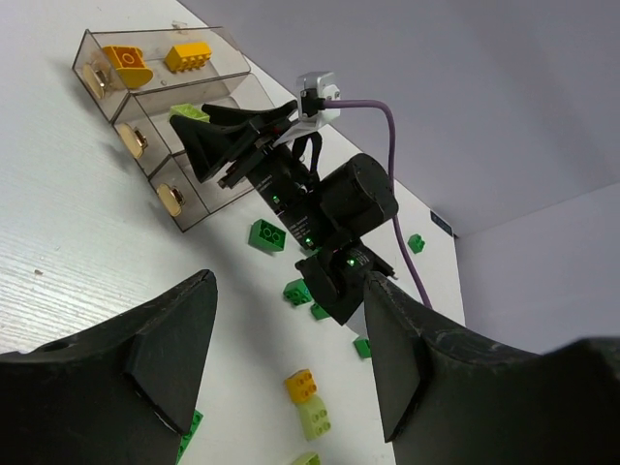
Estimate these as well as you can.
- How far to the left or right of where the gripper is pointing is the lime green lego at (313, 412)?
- Right by 1.9 cm
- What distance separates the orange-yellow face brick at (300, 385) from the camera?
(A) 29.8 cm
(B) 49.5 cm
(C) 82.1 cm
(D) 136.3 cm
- B
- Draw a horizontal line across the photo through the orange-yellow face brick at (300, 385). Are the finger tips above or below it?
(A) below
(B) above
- B
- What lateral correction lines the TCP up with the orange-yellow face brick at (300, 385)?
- Right by 0.2 cm
